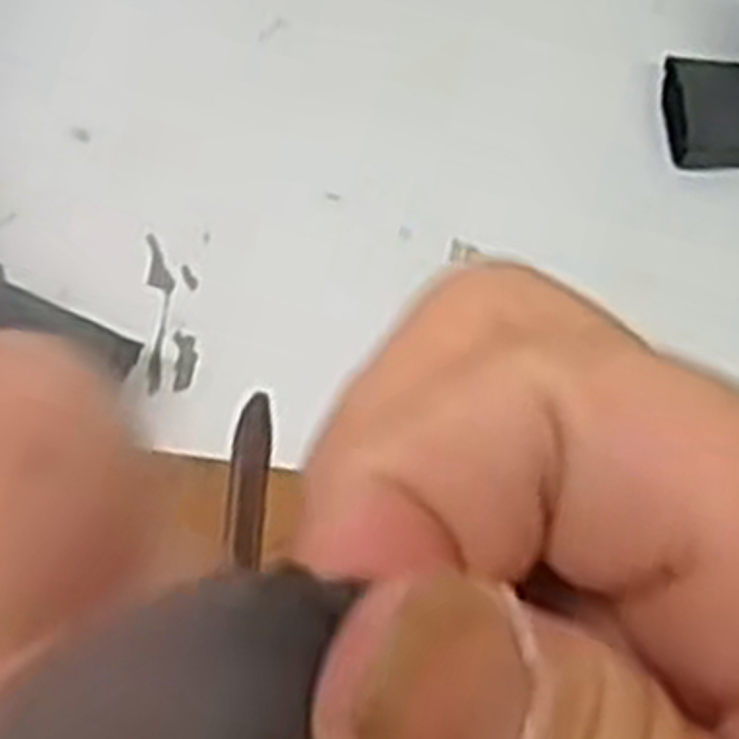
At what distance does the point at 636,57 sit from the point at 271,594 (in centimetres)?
42.5

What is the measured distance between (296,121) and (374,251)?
0.184 feet

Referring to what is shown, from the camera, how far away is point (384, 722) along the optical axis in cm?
11.1

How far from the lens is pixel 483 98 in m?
0.500

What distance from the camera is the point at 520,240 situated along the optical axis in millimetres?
482

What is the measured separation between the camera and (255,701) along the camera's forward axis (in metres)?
0.108

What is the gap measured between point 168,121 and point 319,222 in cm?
6.1

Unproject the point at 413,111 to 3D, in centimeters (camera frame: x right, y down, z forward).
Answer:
(1.5, -8.5, 49.7)

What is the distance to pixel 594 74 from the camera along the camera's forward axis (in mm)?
506

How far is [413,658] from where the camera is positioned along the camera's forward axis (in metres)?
0.110

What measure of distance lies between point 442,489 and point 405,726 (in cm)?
2.3

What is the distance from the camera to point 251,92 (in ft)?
1.618

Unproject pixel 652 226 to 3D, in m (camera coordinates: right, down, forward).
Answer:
(0.091, -0.046, 0.489)

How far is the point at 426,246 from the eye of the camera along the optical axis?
1.540ft

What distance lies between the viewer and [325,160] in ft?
1.589

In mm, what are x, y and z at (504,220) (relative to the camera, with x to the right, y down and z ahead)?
(43, -48, 484)

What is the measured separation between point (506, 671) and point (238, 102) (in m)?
0.396

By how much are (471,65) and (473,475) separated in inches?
15.50
